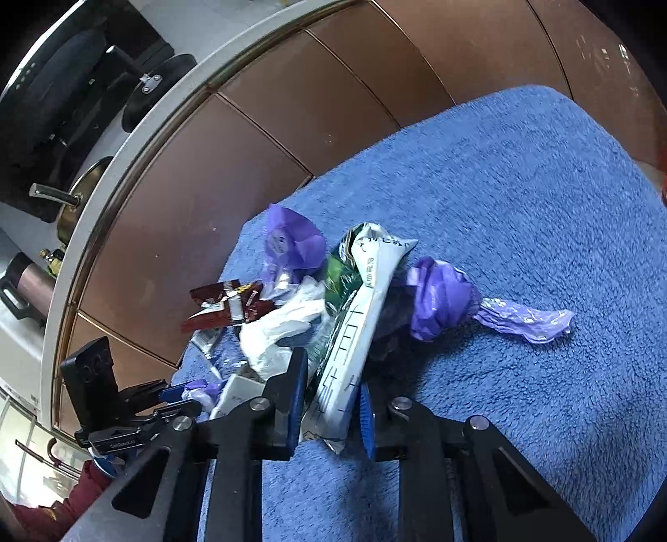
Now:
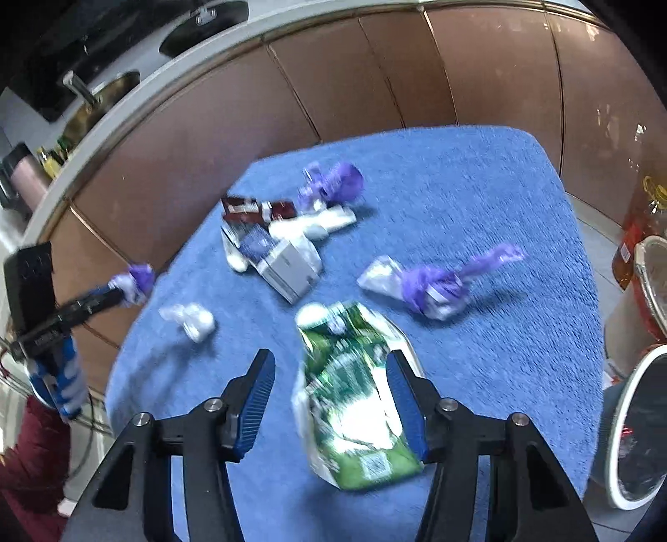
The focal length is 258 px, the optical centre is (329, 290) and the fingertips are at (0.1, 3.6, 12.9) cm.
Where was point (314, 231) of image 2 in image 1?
[284, 330]
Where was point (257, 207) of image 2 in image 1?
[222, 305]
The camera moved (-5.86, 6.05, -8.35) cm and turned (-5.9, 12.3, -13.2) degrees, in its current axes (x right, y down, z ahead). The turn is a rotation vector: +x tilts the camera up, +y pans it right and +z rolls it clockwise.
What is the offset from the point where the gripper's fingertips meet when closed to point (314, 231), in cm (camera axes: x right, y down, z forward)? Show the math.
Same point in image 1: (284, 330)
Lens distortion: small
With the camera's turn undone = (284, 330) rotated by (5.9, -12.3, 13.2) degrees = (219, 286)
Disparity in x = 219 − 314 = -95 px
Pixels from centre = 219 − 329 = -110 px
Depth = (focal length × move right − pixels from centre × move ahead) / disparity = (258 × (-5.86) − (-110) × (-8.35)) / (-95) = (-1511.88 − 918.5) / (-95) = -2430.38 / (-95) = 25.6 cm
Right of the camera = (x − centre x) × depth / focal length = (314 − 329) × 25.6 / 258 = -1.5 cm
Down from the camera = (y − centre y) × depth / focal length = (231 − 290) × 25.6 / 258 = -5.9 cm
From the fingertips = (right, down, depth) − fingertips = (-1.5, -5.9, 25.6) − (0.1, 3.6, 12.9) = (-1.6, -9.5, 12.7) cm
Would closing now pinch that exact spot? no
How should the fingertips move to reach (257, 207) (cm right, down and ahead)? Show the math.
Same point in image 1: (222, 305)
Lens distortion: small
With the camera's turn undone = (222, 305) rotated by (5.9, -12.3, 13.2) degrees = (152, 244)
Disparity in x = 152 − 257 = -105 px
Pixels from centre = 152 − 329 = -177 px
Depth = (focal length × move right − pixels from centre × move ahead) / disparity = (258 × (-5.86) − (-177) × (-8.35)) / (-105) = (-1511.88 − 1477.95) / (-105) = -2989.83 / (-105) = 28.5 cm
Right of the camera ≈ -8.6 cm
Down from the camera ≈ -9.8 cm
From the fingertips = (right, down, depth) − fingertips = (-8.6, -9.8, 28.5) − (0.1, 3.6, 12.9) = (-8.7, -13.4, 15.6) cm
Would closing now pinch that exact spot? no
